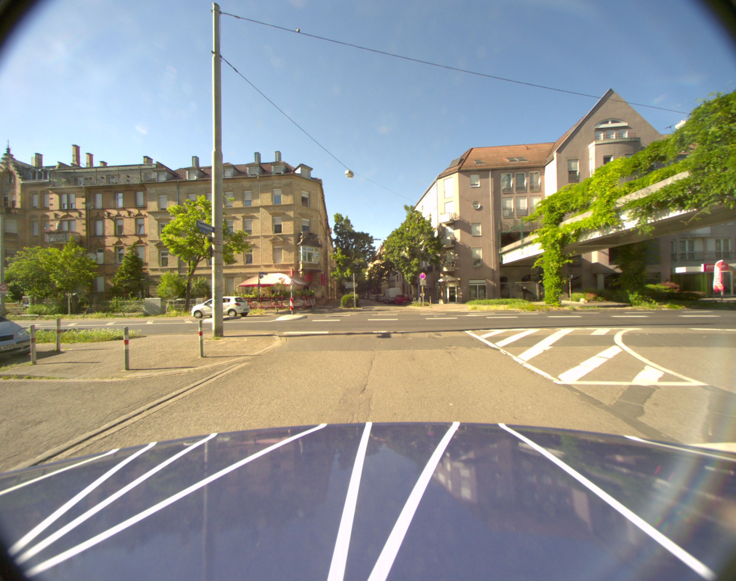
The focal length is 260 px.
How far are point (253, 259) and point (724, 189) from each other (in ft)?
115

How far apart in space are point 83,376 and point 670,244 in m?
45.2

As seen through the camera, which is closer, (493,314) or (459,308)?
(493,314)

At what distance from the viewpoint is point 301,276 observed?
101ft

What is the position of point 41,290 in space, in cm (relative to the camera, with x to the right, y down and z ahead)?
(-3426, -36, 2696)

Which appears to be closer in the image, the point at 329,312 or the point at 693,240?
the point at 329,312

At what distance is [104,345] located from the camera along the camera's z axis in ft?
28.3

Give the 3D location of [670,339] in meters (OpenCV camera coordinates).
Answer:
(8.75, 1.33, 7.52)

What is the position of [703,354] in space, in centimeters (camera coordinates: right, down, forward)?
(766, 140, 593)

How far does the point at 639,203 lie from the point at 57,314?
4737 centimetres

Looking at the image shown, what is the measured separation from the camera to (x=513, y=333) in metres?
8.90

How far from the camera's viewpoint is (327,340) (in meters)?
8.56

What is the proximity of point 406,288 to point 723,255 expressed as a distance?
37.9 meters

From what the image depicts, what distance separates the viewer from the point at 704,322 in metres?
10.9

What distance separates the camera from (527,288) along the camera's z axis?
1290 inches

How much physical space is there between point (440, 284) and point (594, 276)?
15.3 metres

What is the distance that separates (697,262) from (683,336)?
32134mm

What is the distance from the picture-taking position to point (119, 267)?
32.7m

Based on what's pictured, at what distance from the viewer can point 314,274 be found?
1286 inches

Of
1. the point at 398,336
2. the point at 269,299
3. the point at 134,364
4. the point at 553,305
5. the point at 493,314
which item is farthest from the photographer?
the point at 269,299

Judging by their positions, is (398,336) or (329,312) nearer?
(398,336)

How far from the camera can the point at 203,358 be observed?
664cm

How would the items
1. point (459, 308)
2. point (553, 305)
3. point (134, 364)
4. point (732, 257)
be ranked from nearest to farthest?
point (134, 364) → point (553, 305) → point (459, 308) → point (732, 257)
